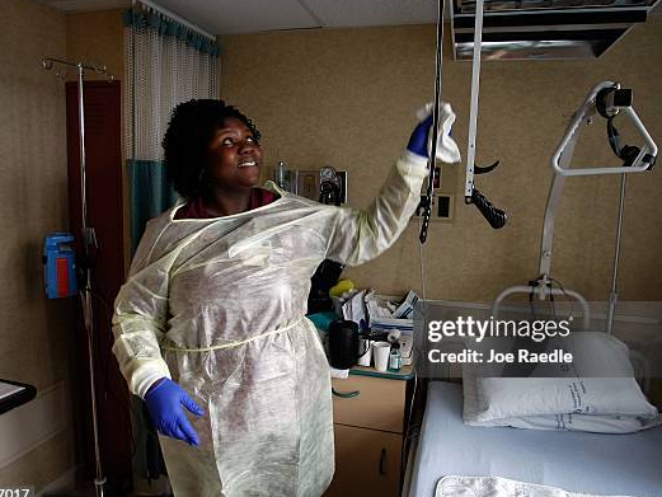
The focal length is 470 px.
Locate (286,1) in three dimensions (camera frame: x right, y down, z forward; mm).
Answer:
(-173, -964, 1869)

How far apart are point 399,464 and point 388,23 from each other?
6.03ft

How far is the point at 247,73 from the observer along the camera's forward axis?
91.7 inches

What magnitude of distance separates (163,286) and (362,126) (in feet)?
4.17

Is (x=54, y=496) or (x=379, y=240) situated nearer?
(x=379, y=240)

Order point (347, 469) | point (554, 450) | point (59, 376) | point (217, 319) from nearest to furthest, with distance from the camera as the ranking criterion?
point (217, 319) → point (554, 450) → point (347, 469) → point (59, 376)

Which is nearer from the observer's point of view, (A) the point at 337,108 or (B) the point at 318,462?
(B) the point at 318,462

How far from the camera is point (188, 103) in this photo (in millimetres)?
1396

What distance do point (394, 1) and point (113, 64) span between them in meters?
1.24

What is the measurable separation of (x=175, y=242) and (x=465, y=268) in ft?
4.41

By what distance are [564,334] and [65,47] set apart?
2.52 meters

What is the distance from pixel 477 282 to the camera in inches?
84.1

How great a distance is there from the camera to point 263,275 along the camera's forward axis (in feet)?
4.12

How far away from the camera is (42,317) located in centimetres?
210

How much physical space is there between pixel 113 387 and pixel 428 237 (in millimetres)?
1611

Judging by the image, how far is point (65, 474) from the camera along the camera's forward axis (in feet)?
7.34

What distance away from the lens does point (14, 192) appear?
1937 millimetres

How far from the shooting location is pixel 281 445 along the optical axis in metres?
1.32

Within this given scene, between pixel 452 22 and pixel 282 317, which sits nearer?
pixel 282 317

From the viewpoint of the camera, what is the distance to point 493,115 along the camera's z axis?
203 centimetres

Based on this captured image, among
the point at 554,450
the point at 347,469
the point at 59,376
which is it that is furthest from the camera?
the point at 59,376

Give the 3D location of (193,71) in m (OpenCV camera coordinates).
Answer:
(-0.61, -0.78, 2.12)

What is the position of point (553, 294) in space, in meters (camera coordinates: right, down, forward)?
(0.92, 0.19, 1.93)
